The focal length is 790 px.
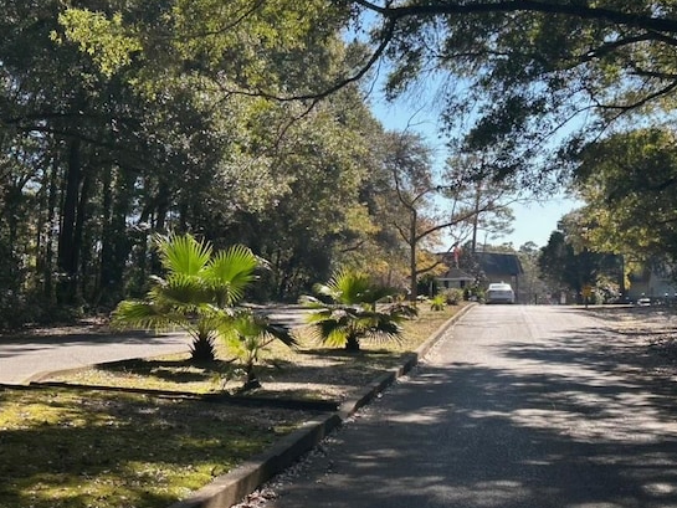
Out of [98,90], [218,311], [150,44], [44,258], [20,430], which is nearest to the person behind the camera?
[20,430]

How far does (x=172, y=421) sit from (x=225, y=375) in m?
2.34

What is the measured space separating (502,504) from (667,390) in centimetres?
753

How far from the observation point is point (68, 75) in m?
18.9

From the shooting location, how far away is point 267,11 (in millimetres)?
11842

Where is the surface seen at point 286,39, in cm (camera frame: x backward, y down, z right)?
(-1234, -335, -81)

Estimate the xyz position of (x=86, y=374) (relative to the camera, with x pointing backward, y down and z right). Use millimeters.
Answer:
(-11135, 1683, -3523)

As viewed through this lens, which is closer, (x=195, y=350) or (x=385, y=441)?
(x=385, y=441)

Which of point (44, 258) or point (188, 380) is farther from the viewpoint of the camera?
point (44, 258)

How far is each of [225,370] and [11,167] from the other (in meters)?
17.6

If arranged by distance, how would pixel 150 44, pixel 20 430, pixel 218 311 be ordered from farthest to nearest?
pixel 150 44 → pixel 218 311 → pixel 20 430

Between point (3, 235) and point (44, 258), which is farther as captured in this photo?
point (44, 258)

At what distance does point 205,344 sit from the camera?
43.1 feet

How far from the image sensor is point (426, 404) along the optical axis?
1068 cm

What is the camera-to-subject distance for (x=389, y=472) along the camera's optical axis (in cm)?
679

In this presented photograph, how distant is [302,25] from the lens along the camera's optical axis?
11.8 metres

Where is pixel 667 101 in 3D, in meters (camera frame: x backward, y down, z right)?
(-16.36, -3.17, 6.84)

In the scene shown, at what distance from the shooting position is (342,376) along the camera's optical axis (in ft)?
40.6

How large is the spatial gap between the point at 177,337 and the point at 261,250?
17.6m

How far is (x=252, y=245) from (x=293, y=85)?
42.6 ft

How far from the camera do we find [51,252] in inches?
1332

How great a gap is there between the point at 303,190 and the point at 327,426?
82.9ft

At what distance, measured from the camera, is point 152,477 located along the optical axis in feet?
19.2
